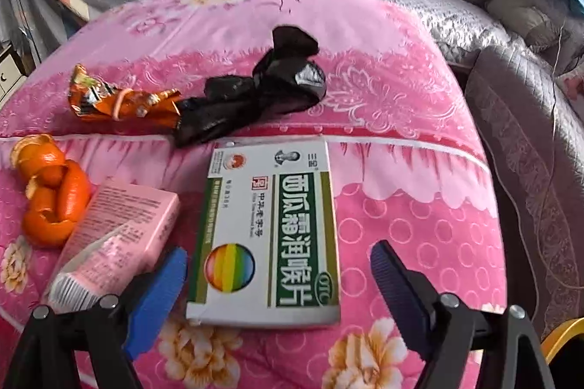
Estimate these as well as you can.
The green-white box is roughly 6.1 cm across.
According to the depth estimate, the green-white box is 11.2 cm from the camera.
